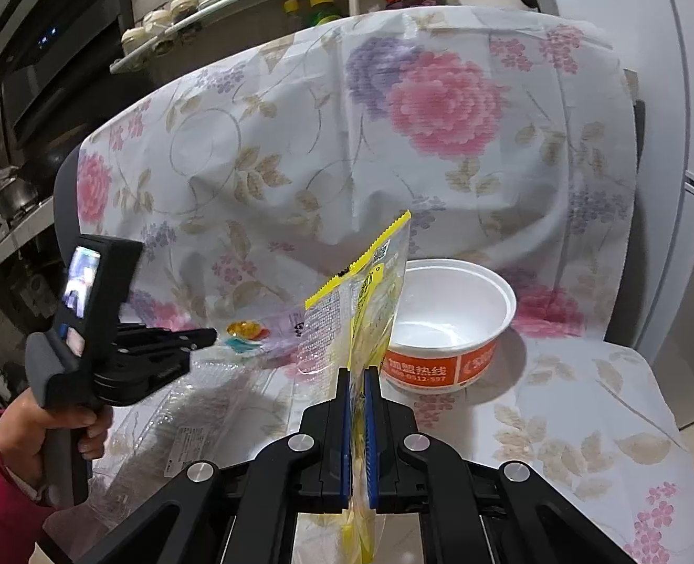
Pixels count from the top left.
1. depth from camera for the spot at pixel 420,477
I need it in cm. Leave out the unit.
6.8
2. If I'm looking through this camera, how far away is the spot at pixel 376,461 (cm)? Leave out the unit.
7.2
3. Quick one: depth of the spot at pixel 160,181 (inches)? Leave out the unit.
13.0
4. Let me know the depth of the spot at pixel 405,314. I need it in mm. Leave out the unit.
346
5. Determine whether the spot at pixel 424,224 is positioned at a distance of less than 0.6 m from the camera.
Yes.
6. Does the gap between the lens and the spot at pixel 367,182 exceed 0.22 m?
Yes.
